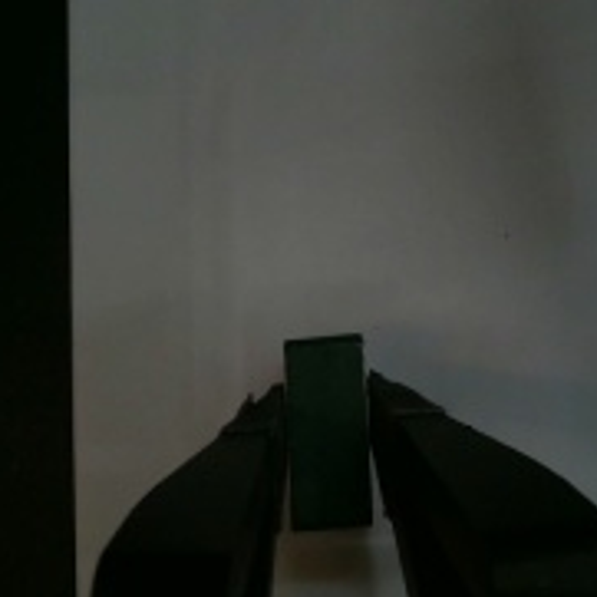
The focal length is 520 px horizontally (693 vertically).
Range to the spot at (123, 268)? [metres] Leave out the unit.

0.172

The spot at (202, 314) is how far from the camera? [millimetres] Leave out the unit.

169

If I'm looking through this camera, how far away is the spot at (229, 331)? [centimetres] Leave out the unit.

16.7

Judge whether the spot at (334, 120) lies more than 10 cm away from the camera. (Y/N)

Y

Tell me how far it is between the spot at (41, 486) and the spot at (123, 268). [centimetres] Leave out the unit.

6.0

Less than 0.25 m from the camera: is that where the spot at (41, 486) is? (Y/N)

Y

